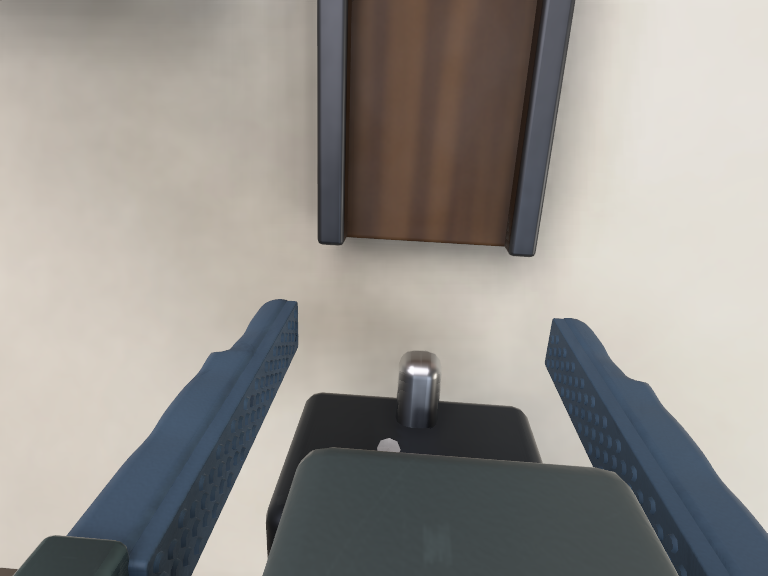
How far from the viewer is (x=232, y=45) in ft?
0.637

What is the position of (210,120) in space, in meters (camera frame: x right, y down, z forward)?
(-0.069, -0.067, 0.204)

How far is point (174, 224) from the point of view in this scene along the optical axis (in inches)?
8.69

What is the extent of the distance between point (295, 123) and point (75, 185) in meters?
0.099

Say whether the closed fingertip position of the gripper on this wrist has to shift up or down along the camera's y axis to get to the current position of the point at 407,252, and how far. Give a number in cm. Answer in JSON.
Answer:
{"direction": "up", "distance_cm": 3.0}

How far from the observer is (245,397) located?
115mm

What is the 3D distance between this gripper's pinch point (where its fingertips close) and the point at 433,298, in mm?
60

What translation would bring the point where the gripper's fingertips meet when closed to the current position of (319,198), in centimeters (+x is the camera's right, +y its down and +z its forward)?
(-3.5, -4.6, 1.5)

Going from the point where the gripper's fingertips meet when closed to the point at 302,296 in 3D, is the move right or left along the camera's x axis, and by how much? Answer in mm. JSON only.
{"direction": "left", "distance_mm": 49}

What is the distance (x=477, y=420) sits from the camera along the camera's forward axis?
0.172 metres

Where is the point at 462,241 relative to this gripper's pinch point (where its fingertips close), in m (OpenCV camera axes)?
(0.018, -0.032, 0.030)

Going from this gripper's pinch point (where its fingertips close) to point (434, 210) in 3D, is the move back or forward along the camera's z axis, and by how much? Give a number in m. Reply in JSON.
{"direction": "forward", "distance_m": 0.026}

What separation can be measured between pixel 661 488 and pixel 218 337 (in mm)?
195

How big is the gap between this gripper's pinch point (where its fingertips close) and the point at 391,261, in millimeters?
60

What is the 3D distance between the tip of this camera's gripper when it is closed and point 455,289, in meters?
0.061

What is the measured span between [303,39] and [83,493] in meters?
0.259

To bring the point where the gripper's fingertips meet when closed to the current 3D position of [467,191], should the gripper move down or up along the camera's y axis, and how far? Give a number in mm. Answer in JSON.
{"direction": "up", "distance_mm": 50}

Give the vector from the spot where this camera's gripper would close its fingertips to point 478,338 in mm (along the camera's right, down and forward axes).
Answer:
(30, 8, 64)

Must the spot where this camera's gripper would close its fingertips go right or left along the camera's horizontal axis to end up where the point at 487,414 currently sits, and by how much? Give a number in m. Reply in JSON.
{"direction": "right", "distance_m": 0.023}

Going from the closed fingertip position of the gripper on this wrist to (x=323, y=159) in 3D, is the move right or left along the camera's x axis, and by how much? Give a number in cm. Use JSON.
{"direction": "left", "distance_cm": 3.3}
